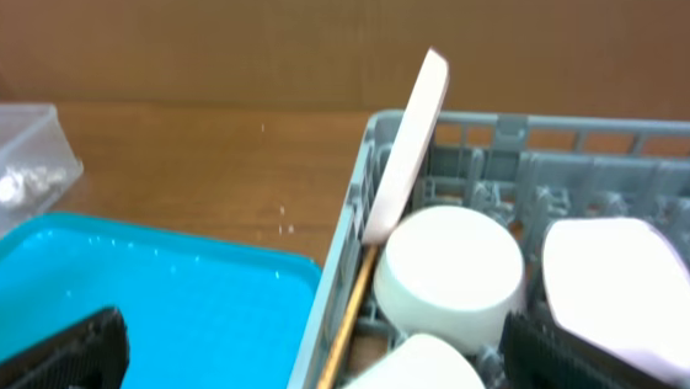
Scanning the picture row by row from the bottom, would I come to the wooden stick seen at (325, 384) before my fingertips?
yes
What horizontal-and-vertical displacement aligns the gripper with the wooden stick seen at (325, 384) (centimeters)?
right 0.6, then down 14.3
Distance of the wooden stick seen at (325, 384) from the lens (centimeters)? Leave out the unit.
24.5
